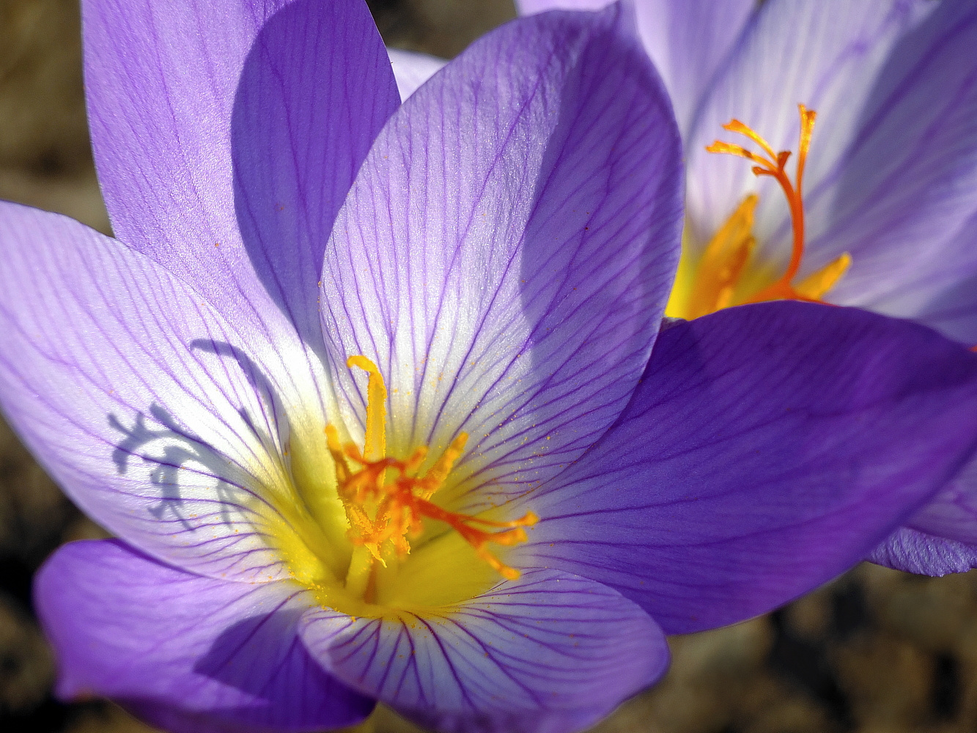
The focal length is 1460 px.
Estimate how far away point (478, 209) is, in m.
0.096
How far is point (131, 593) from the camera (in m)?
0.087
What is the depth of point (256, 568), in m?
0.095
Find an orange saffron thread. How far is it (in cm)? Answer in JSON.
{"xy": [405, 492], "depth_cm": 9.5}
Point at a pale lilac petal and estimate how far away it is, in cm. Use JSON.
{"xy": [510, 248], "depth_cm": 9.6}
